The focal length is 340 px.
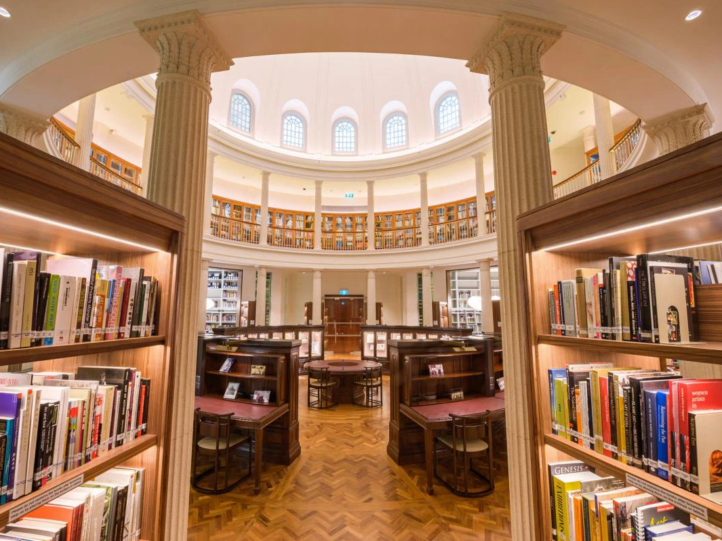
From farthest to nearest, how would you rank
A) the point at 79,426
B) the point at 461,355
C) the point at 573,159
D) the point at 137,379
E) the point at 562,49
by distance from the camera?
the point at 573,159
the point at 461,355
the point at 562,49
the point at 137,379
the point at 79,426

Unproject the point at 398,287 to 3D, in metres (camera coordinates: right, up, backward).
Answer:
(1.71, -0.80, -15.94)

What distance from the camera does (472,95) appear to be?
11075 mm

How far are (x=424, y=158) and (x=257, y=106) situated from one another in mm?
6283

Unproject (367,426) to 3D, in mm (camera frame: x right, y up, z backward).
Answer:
(92, -2680, -5781)

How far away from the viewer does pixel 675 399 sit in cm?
121

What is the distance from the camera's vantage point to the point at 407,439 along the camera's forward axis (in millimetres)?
4548

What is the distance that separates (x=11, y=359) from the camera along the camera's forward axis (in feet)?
3.58

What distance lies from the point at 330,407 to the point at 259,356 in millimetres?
2833

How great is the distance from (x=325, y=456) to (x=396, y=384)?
1372 mm

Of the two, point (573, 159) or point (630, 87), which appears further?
point (573, 159)

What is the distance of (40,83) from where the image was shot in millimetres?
3818

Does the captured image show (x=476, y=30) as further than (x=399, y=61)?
No

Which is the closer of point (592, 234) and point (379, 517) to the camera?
point (592, 234)

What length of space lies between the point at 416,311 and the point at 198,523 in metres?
12.8

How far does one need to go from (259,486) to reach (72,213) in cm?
351

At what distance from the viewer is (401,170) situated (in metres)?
12.0

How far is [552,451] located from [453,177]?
13486mm

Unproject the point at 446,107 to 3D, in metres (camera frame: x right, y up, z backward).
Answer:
(2.99, 5.74, -12.08)

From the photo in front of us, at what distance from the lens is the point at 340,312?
51.7ft

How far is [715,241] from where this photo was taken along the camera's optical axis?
60.3 inches

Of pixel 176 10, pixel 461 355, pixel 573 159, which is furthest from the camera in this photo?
pixel 573 159

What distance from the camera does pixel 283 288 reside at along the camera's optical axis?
50.3 feet
